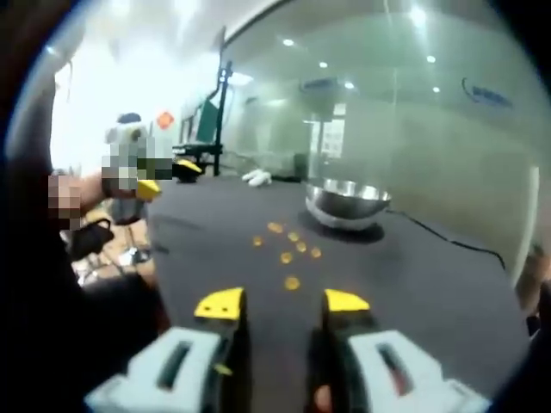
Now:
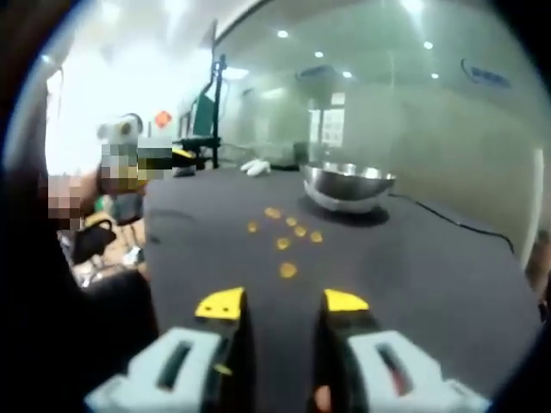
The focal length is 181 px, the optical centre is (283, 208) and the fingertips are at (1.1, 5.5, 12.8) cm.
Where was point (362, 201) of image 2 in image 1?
[359, 220]
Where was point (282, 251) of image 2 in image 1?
[285, 265]
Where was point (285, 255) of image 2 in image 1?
[288, 268]
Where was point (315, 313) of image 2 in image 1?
[316, 318]
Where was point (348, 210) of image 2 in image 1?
[346, 227]
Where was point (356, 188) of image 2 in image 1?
[354, 208]
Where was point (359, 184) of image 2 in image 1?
[357, 205]
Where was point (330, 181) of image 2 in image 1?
[330, 200]
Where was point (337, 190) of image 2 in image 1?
[336, 209]
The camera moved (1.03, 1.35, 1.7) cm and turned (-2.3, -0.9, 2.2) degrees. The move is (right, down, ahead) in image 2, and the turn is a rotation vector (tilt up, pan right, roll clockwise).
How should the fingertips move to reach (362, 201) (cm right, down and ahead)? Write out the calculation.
In image 1: (359, 220)
Lens distortion: small
With the camera's turn undone = (359, 220) rotated by (2.3, 0.9, -2.2) degrees = (363, 210)
Shift in y = 210 - 201 = 9 px, too small to triangulate
Estimated depth ≈ 28.5 cm
Right of the camera ≈ 13.2 cm
Down from the camera ≈ -1.1 cm
From the fingertips = (right, down, depth) - fingertips = (13.2, -1.1, 28.5) - (1.1, 5.5, 12.8) = (12.1, -6.6, 15.7) cm
Between the fingers? no
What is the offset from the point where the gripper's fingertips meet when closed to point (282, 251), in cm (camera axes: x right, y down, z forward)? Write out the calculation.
In image 1: (285, 265)
Lens distortion: small
With the camera's turn undone = (285, 265) rotated by (2.3, 0.9, -2.2) degrees = (290, 257)
Shift in x = 290 - 282 = 8 px, too small to triangulate
Estimated depth ≈ 22.4 cm
Right of the camera ≈ -0.1 cm
Down from the camera ≈ 5.5 cm
From the fingertips = (right, down, depth) - fingertips = (-0.1, 5.5, 22.4) - (1.1, 5.5, 12.8) = (-1.2, 0.0, 9.6) cm
Between the fingers? no
